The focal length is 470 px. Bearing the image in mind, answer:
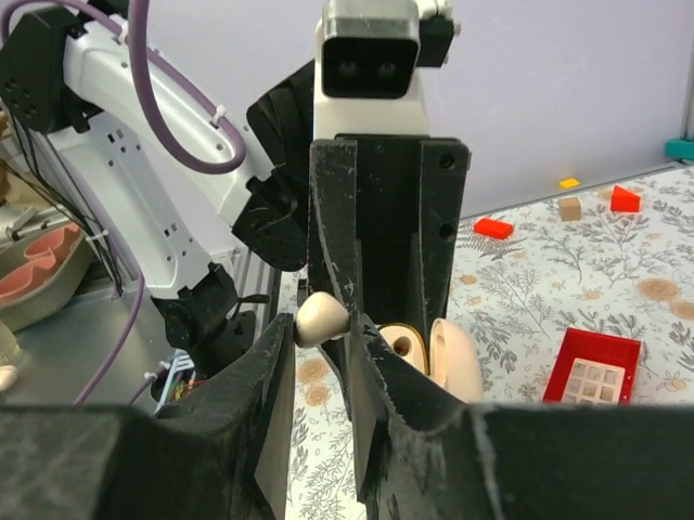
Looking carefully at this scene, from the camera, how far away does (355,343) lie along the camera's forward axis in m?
0.124

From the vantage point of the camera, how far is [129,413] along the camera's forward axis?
0.107 ft

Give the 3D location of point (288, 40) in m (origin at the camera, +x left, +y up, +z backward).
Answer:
(0.086, 0.322, -0.684)

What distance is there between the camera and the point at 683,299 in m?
0.519

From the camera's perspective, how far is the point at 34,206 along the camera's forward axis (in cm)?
133.8

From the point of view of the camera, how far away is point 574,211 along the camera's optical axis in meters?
0.699

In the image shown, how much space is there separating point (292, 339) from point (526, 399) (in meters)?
0.406

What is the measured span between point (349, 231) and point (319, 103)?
0.069 metres

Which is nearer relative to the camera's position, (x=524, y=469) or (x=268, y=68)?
(x=524, y=469)

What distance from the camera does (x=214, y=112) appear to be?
35.3 centimetres

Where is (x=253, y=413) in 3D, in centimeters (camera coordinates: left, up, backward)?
(1.5, -2.5, -7.4)

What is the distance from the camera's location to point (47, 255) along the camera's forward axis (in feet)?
3.029

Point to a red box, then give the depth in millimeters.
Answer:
[598,374], 465 millimeters

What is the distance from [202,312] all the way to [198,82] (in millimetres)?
389

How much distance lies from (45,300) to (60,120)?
544 mm

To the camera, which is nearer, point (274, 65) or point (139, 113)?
point (139, 113)

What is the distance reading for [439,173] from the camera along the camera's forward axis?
215mm

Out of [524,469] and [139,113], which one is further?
[139,113]

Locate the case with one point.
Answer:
[403, 349]
